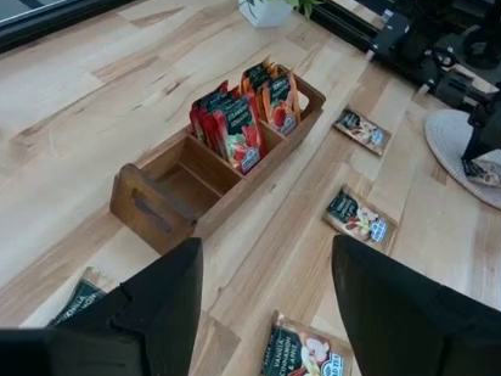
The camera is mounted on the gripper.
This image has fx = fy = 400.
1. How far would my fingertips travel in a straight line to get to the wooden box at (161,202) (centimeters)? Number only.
19.1
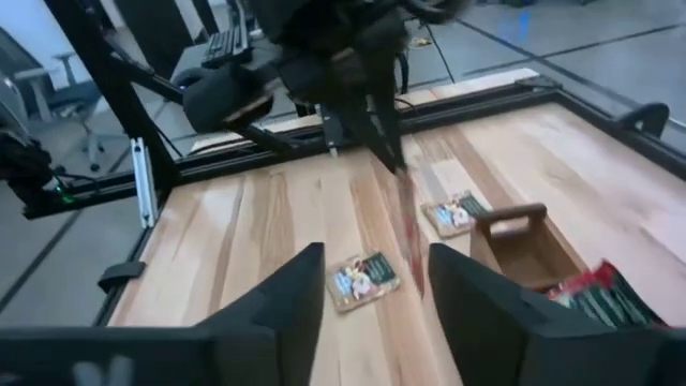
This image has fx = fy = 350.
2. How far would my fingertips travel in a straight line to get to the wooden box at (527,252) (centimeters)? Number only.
32.1
